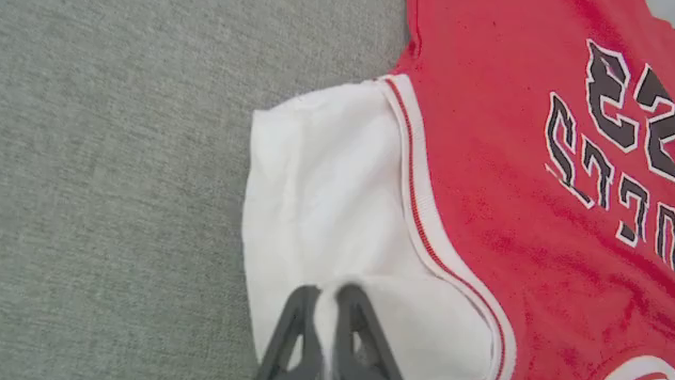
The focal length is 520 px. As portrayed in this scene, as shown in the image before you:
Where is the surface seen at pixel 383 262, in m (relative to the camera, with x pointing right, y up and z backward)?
(0.015, -0.024, -0.169)

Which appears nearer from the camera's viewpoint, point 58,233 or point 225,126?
point 58,233

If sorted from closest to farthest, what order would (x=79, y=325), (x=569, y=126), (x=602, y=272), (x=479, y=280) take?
(x=79, y=325)
(x=479, y=280)
(x=602, y=272)
(x=569, y=126)

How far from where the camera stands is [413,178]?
0.645 ft

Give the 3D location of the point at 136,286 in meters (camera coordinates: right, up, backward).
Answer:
(-0.058, -0.028, -0.148)

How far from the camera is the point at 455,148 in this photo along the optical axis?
0.22 metres

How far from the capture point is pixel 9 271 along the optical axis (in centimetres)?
13.4

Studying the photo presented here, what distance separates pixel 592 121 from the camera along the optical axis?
0.960ft

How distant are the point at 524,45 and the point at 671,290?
148 millimetres

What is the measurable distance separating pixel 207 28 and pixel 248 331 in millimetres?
104

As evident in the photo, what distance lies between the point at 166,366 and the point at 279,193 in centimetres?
6.0

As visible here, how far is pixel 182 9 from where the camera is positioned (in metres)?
0.19

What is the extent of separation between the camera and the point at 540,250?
0.22 m

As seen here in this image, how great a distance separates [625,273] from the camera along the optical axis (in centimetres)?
24.2

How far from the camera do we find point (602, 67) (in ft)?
1.06

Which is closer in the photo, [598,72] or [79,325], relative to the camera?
[79,325]

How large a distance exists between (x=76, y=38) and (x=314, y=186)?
0.274 feet

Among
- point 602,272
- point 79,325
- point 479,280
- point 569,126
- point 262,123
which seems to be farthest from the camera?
point 569,126

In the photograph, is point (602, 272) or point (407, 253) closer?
point (407, 253)

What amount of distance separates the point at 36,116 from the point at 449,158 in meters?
0.14

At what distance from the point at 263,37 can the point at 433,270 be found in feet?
0.34

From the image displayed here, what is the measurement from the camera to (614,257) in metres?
0.24

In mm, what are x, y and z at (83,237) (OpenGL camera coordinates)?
(-70, -13, -145)
